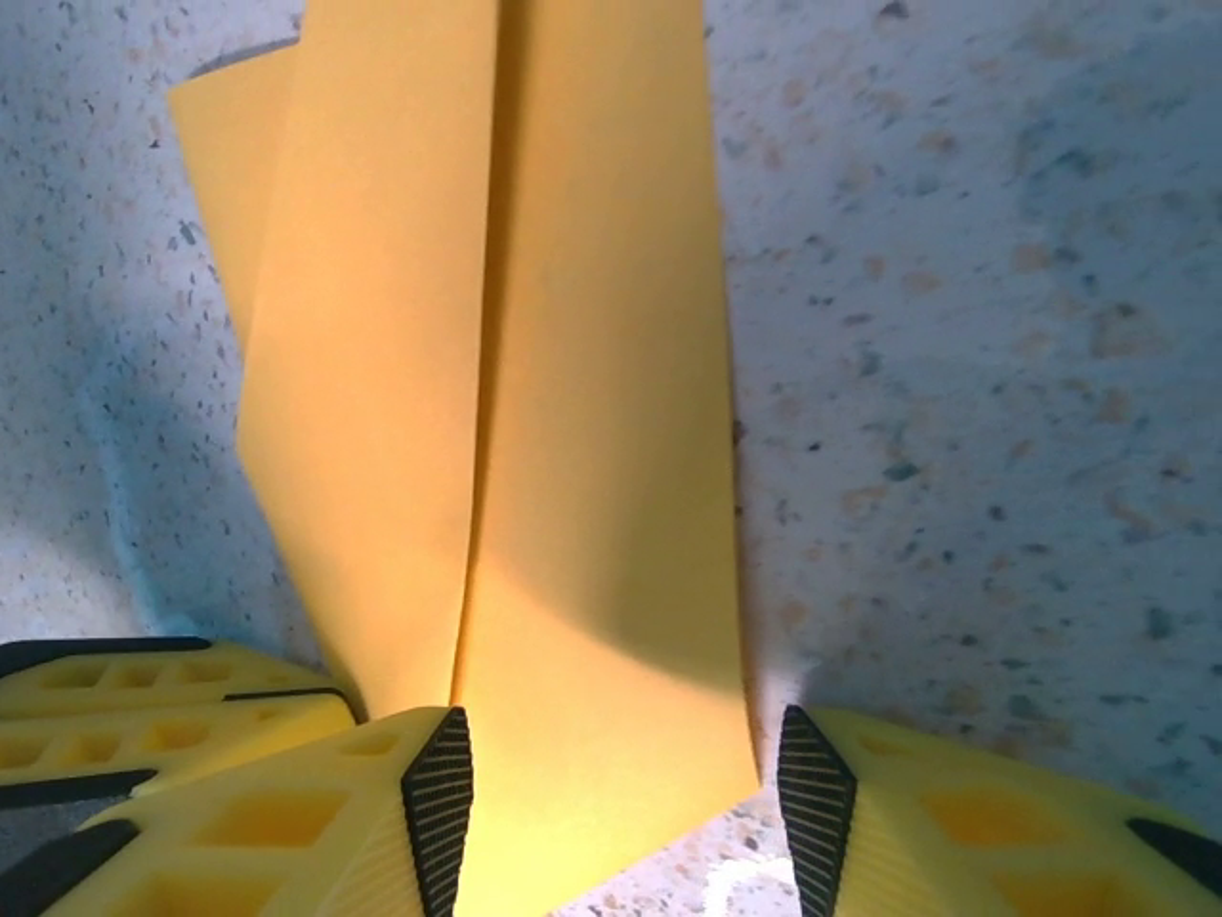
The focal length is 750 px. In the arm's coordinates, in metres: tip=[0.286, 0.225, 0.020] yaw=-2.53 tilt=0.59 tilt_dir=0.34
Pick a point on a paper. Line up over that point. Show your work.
Paper: pixel (600, 658)
Where the gripper would land: (673, 693)
Gap right in the picture ~ -0.012 m
Gap up in the picture ~ 0.001 m
Picture right, in the arm's axes = (cos(yaw), sin(yaw)) = (cos(-2.53), sin(-2.53)) = (-0.819, -0.574)
Picture up, in the arm's axes = (-sin(yaw), cos(yaw)) = (0.574, -0.819)
Move = gap right * picture right + gap up * picture up = -0.012 * (-0.819, -0.574) + 0.001 * (0.574, -0.819) = (0.010, 0.006) m
Goal = tip + move = (0.286, 0.225) + (0.010, 0.006) = (0.296, 0.231) m
Length of the move = sqrt(0.010**2 + 0.006**2) = 0.012 m
Lined up before the move (within 0.02 m)? 0.012 < 0.02, so yes
